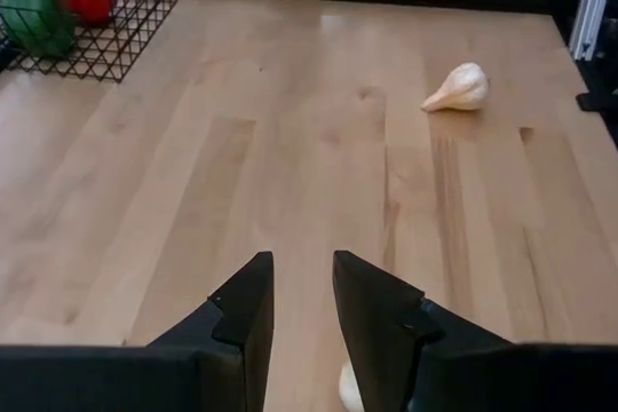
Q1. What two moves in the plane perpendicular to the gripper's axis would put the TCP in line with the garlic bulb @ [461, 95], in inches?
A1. Right: 7.7 in; up: 1.4 in

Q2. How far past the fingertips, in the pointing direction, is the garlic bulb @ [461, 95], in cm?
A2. Approximately 31.2 cm

